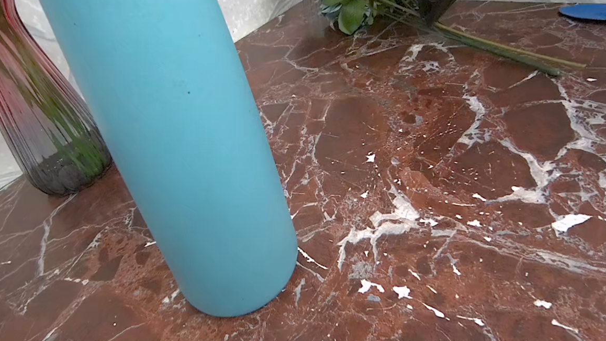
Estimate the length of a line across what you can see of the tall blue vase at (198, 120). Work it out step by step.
Actual span: about 8.1 cm
Edge pixels: (112, 156), (253, 98)
Span in the image = sqrt((253 - 112)^2 + (156 - 98)^2) = 152 px
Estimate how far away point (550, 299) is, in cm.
22.1
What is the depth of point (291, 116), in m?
0.444
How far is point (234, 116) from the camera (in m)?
0.186
